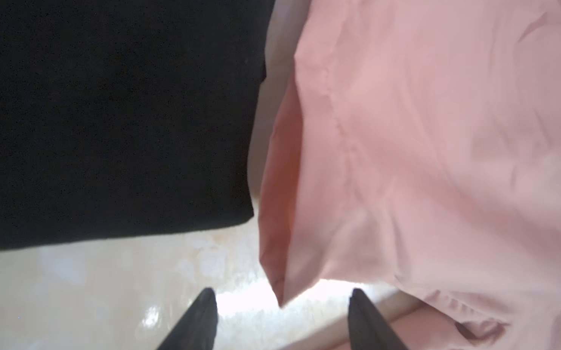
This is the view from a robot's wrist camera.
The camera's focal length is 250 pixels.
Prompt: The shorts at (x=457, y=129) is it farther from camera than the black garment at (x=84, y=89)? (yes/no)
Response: yes

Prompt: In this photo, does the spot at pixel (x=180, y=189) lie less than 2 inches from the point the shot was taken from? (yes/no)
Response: no

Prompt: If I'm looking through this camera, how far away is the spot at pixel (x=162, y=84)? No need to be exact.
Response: 3 inches

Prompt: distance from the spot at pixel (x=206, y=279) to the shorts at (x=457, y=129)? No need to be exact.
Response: 7 inches

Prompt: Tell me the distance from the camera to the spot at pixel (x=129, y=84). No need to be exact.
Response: 3 inches

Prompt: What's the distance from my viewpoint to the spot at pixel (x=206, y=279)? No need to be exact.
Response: 5 inches

